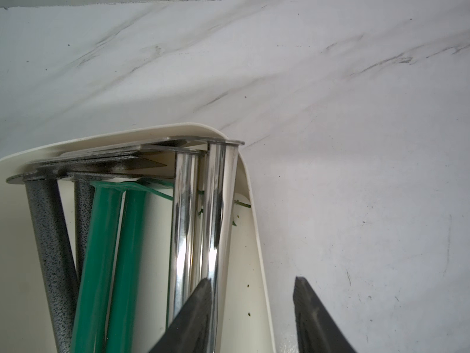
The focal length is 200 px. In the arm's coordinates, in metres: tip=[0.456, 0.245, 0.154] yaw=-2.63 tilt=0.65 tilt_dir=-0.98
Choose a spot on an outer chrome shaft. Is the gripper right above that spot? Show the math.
Outer chrome shaft: at (217, 214)
Where the gripper would land: (262, 247)
Offset right in the image ≈ -0.032 m
Offset up in the image ≈ 0.034 m
Image right, in the arm's axes = (cos(yaw), sin(yaw)) = (cos(-2.63), sin(-2.63)) = (-0.872, -0.490)
Image up, in the arm's axes = (-sin(yaw), cos(yaw)) = (0.490, -0.872)
Move = offset right × image right + offset up × image up = -0.032 × (-0.872, -0.490) + 0.034 × (0.490, -0.872) = (0.045, -0.014) m
Target = tip + move = (0.456, 0.245) + (0.045, -0.014) = (0.501, 0.231) m
Distance to move = √(0.045² + (-0.014)²) = 0.047 m
Lined up (within 0.02 m)? 0.047 ≥ 0.02, so no
